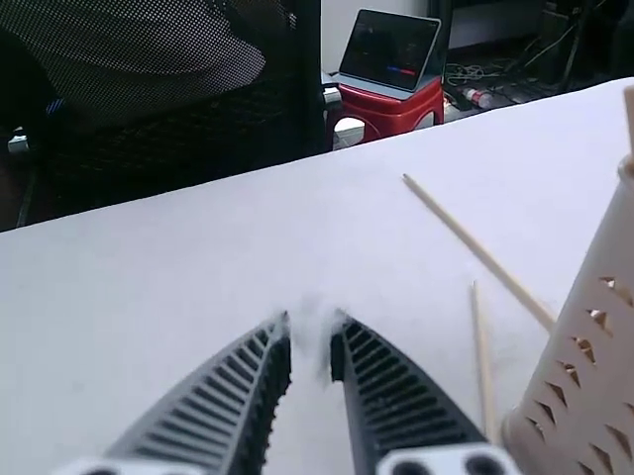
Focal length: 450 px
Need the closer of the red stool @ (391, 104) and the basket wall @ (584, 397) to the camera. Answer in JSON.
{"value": "basket wall"}
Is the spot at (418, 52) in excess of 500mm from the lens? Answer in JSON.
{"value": true}
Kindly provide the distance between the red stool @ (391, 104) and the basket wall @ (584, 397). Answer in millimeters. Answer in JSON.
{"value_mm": 1154}
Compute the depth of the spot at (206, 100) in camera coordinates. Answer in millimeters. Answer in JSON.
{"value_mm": 580}
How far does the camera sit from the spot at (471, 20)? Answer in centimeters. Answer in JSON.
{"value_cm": 242.3}
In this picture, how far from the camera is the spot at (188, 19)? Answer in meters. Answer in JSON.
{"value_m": 0.504}
